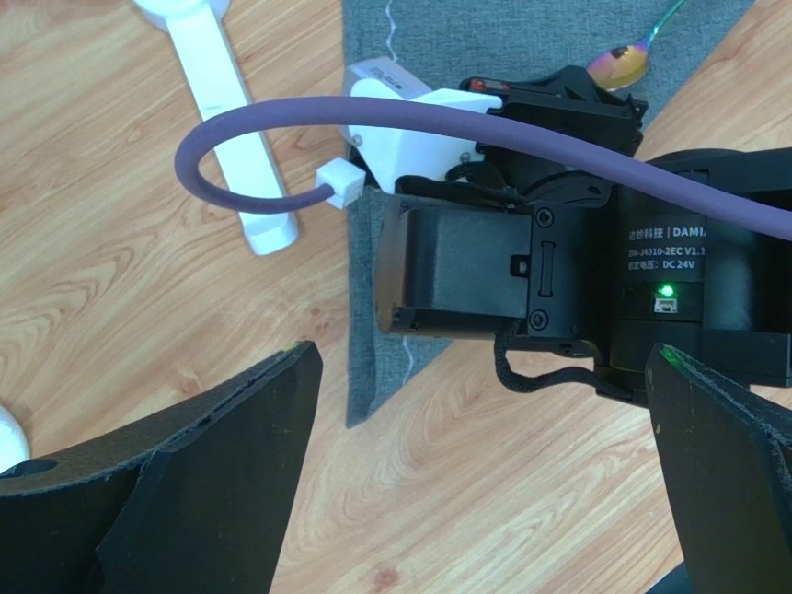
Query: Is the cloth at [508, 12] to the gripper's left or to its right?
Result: Right, I think.
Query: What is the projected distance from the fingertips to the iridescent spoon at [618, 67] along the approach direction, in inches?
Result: Approximately 10.8 in.
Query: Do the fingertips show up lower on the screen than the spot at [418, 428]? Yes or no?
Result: No.
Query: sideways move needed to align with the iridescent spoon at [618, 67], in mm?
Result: 84 mm to the right.
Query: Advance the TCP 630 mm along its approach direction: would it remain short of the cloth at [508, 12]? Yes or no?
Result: no
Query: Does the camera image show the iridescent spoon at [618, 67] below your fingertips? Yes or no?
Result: No.
